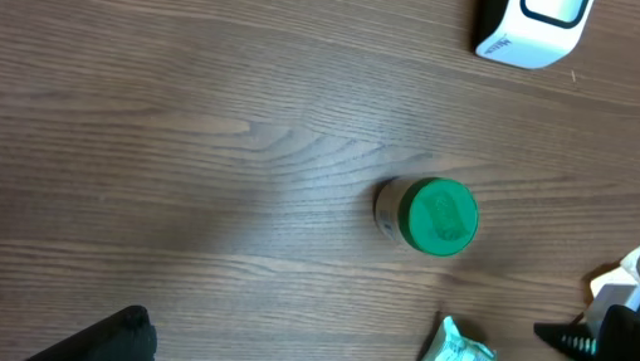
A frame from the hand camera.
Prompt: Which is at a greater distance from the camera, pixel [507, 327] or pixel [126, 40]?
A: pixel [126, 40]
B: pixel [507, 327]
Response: B

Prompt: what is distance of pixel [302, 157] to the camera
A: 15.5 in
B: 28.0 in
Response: A

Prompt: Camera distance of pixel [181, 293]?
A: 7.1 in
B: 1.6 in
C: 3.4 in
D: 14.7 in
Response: D

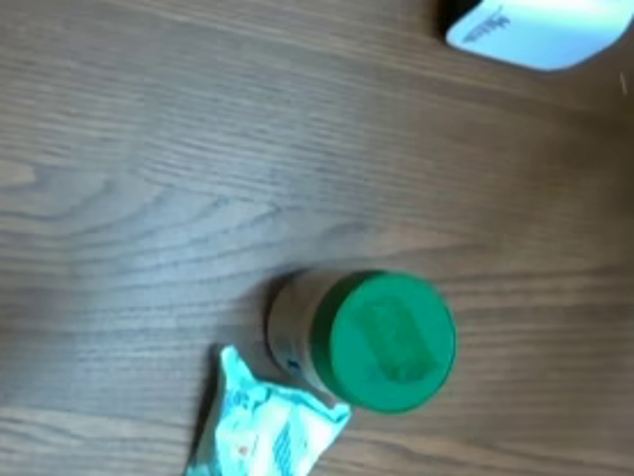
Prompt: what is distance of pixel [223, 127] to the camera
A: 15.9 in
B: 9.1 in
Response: A

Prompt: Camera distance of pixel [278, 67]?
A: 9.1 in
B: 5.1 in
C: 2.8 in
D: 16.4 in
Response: D

